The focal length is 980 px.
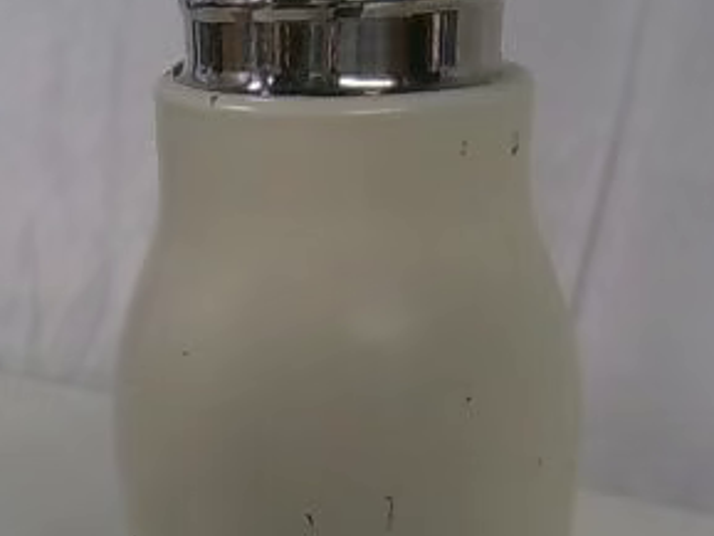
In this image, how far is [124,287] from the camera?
58.0cm

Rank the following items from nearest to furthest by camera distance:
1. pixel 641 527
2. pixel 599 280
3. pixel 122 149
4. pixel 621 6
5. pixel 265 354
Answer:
pixel 265 354, pixel 641 527, pixel 621 6, pixel 599 280, pixel 122 149

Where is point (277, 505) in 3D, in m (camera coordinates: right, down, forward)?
(-0.009, 0.028, 0.113)

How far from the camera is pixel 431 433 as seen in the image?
11.2 cm

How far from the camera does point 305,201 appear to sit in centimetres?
10.9

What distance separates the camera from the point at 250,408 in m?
0.111

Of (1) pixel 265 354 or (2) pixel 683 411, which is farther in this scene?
(2) pixel 683 411

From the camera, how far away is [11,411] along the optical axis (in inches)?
20.22

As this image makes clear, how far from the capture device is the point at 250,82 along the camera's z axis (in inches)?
4.40

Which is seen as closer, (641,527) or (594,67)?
(641,527)

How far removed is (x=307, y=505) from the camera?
0.113 metres

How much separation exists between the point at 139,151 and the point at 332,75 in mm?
461

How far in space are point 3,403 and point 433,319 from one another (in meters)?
0.466

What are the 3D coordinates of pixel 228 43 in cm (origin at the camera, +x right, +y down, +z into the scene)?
(-1.5, -2.5, 11.3)

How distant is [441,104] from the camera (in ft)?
0.361

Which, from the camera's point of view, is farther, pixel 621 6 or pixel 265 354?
pixel 621 6

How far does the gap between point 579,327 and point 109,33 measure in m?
0.295

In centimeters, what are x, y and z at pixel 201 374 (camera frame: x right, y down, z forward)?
(-1.8, 1.3, 11.3)

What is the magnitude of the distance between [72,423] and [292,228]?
0.426 metres

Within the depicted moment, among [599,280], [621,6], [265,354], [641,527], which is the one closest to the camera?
[265,354]

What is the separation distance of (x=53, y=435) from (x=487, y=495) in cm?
41.2

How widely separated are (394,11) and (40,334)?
55.0 centimetres

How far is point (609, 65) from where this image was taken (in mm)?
453
